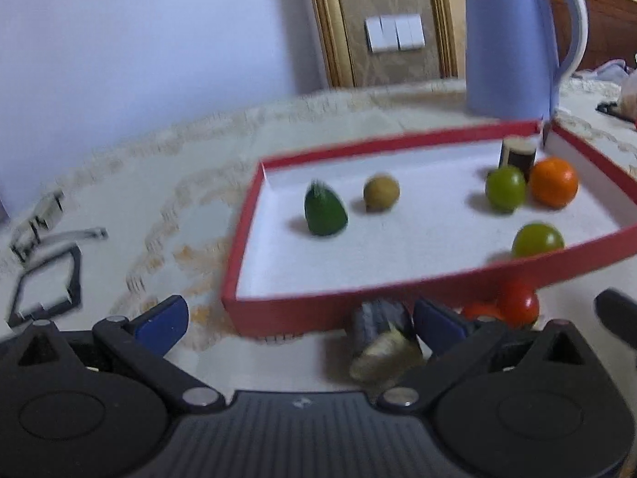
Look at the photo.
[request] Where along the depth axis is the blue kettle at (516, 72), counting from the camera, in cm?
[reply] It's 36.1cm away.
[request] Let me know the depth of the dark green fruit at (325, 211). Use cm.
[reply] 24.7cm or so.
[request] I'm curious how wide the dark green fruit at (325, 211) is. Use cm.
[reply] I'd say 2.8cm.
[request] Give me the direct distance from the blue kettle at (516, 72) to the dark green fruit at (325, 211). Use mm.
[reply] Approximately 347mm.
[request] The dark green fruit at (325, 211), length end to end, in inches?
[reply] Roughly 1.6in.
